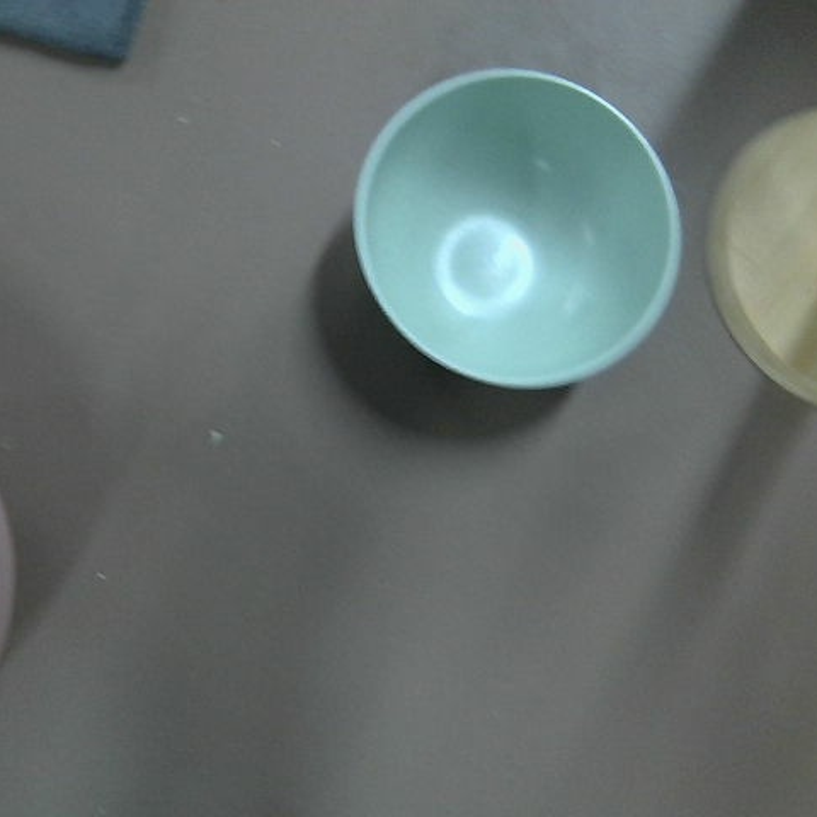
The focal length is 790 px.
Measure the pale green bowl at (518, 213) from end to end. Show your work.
Real size ~ 13.5 cm
Edges: (354, 228), (679, 228)
Size in the image = 679 - 354 = 325 px
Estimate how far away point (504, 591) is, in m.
0.363
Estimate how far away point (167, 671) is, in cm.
35.8
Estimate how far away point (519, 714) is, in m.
0.357
